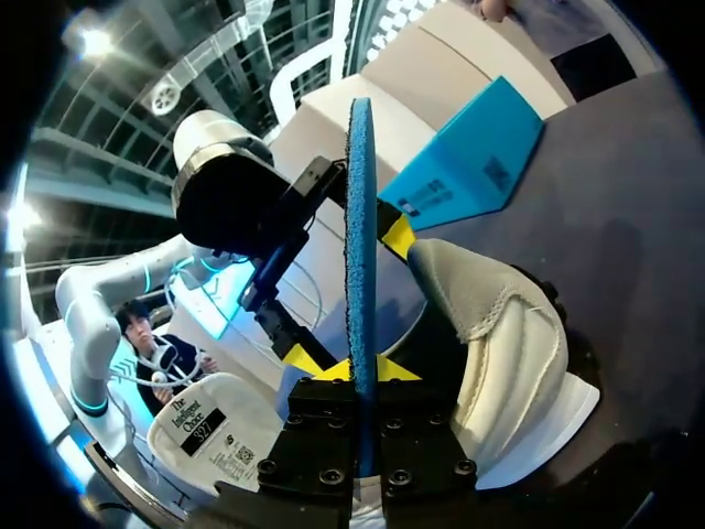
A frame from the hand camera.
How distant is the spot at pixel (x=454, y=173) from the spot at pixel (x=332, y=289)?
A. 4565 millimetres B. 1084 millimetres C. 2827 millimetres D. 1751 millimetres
D
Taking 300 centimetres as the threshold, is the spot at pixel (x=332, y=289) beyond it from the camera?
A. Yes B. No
B
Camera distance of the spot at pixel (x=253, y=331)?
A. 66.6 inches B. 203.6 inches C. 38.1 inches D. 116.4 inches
A
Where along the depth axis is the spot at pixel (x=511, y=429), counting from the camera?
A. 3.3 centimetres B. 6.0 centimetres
B
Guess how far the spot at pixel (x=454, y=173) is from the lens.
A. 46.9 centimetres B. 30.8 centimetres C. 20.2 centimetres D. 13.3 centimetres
B
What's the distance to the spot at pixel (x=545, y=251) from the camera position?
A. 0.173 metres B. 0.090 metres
A
